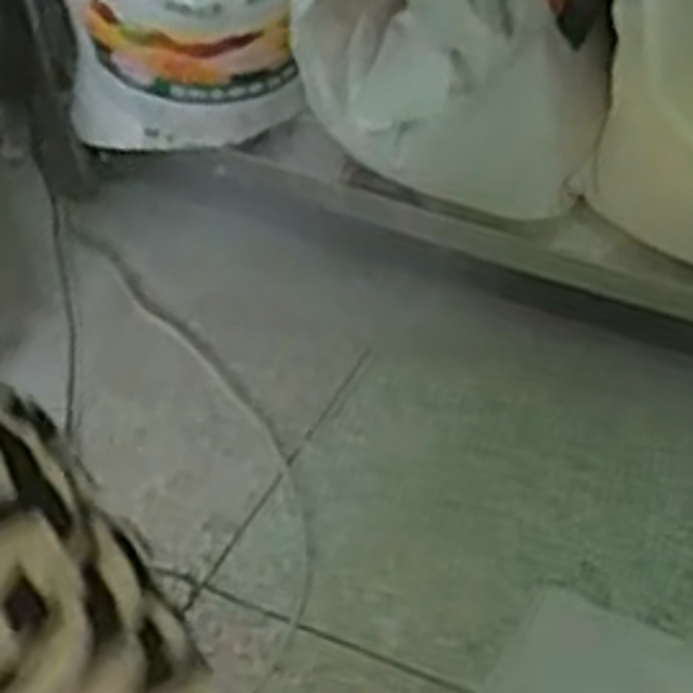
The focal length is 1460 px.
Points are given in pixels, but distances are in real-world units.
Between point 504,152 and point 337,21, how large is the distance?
0.752ft

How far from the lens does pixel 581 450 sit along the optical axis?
5.424ft

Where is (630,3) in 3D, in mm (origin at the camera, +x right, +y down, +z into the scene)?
(264, -317, 1362)

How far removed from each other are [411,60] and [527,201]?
23.4 cm

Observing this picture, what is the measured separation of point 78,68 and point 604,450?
28.73 inches

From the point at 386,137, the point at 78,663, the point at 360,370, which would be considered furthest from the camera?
the point at 360,370

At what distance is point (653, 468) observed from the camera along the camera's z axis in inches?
63.01

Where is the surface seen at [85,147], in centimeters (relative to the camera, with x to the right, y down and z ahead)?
(-31.6, -24.2, 185.3)

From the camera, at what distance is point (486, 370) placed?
5.575ft

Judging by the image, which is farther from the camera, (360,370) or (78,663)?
(360,370)

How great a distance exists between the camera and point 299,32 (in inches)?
57.77

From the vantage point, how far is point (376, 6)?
4.640 ft

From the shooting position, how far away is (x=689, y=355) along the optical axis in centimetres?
162.3

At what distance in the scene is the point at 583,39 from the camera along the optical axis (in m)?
1.452

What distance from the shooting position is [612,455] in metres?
1.649

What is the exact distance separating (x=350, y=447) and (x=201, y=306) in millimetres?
290

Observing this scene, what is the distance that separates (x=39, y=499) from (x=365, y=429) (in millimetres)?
1377

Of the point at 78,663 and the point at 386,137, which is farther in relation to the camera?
the point at 386,137

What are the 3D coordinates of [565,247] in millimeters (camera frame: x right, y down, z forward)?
(242, -109, 1608)

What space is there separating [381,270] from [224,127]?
249 millimetres

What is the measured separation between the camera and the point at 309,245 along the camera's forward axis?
180.6 centimetres

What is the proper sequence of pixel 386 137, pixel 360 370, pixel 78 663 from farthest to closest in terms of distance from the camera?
pixel 360 370
pixel 386 137
pixel 78 663
